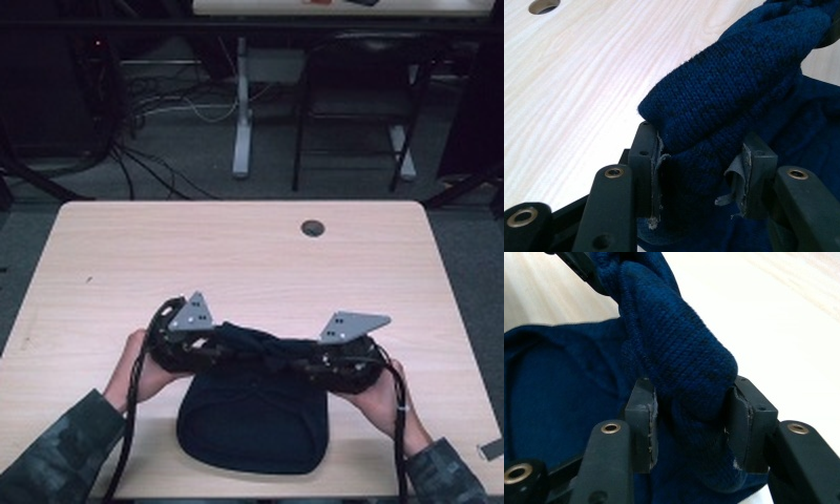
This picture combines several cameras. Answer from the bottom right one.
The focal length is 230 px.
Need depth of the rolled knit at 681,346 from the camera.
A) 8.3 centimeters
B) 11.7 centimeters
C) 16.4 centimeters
A)
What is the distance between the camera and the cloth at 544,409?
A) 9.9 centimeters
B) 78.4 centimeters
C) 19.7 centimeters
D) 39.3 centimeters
C)
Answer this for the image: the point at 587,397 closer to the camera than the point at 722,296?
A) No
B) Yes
B)
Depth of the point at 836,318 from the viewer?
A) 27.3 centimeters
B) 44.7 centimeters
A)
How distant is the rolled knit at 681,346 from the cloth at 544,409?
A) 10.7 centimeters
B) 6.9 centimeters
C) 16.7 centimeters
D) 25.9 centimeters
C)
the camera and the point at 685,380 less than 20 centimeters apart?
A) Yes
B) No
A)
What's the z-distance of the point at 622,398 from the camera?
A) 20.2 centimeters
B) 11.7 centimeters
A)
